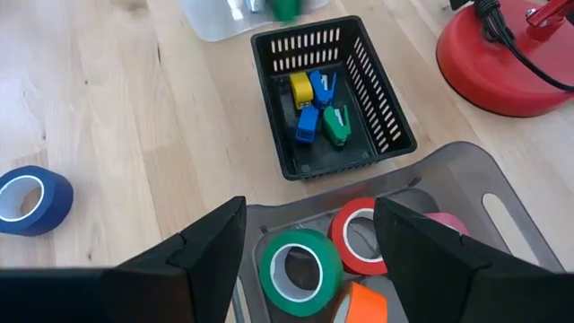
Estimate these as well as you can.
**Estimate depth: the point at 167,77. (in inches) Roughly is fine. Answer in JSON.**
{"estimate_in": 13}

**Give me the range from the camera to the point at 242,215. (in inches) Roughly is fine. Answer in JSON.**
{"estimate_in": 4}

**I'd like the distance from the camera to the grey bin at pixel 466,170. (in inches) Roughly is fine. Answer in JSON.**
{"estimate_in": 11}

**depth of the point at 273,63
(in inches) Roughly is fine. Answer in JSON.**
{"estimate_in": 12}

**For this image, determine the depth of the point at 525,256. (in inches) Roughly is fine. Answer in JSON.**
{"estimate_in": 10}

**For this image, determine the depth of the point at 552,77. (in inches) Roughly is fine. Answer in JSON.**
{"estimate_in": 11}

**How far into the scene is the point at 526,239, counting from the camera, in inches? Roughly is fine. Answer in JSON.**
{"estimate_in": 10}

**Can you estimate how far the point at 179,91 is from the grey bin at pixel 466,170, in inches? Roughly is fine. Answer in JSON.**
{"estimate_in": 12}

